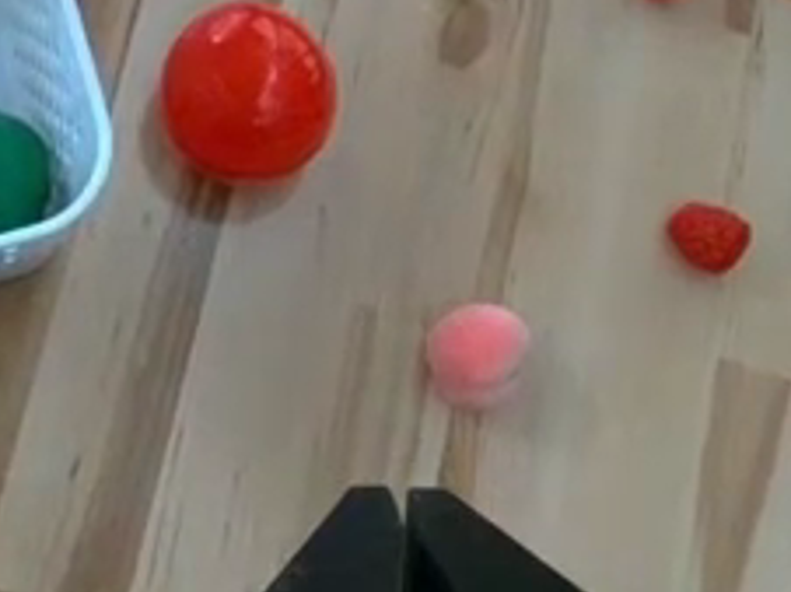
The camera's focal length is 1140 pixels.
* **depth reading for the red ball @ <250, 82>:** 34 centimetres
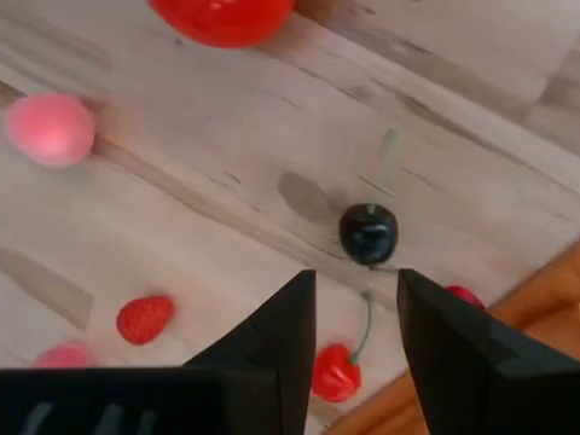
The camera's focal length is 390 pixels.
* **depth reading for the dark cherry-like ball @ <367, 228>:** 15 centimetres
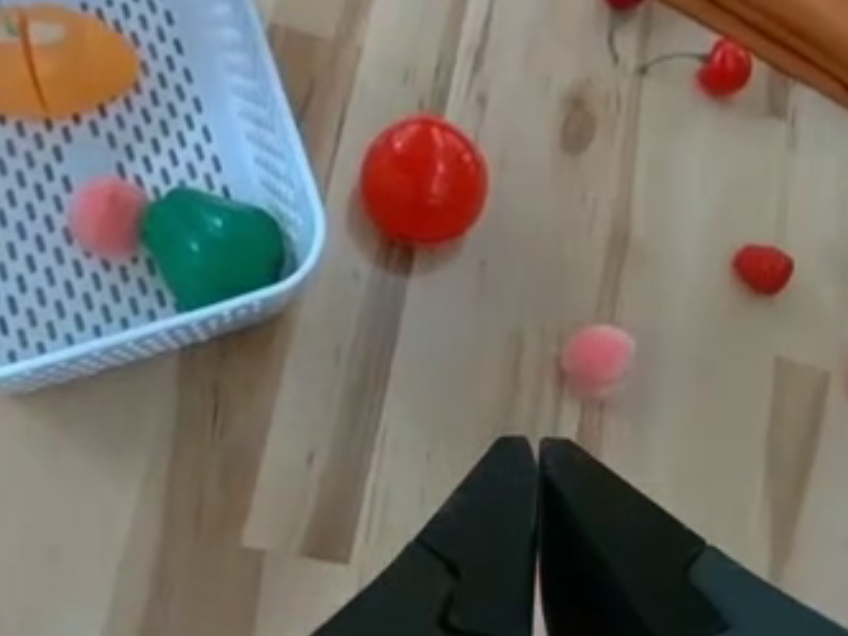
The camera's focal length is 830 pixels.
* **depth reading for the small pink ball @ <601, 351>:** 36 centimetres
